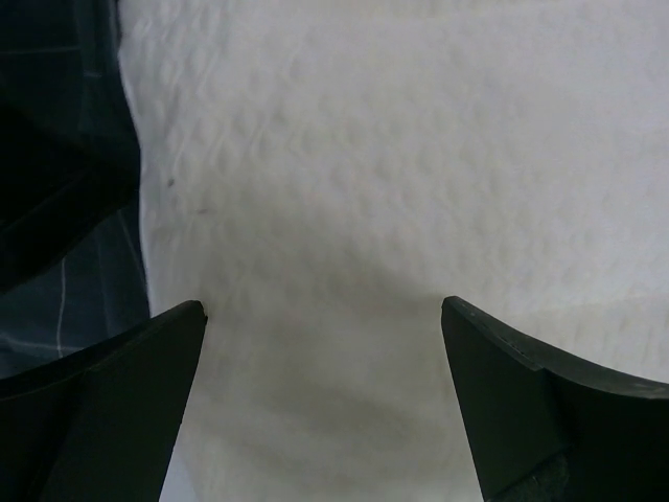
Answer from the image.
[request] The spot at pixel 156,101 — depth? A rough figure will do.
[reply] around 141 mm
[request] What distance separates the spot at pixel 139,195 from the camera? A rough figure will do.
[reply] around 147 mm
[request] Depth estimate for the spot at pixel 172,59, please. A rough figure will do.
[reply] around 140 mm
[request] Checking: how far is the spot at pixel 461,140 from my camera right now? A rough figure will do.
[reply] around 149 mm
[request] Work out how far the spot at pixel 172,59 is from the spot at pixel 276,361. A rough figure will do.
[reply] around 112 mm
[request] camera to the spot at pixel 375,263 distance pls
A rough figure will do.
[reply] around 147 mm
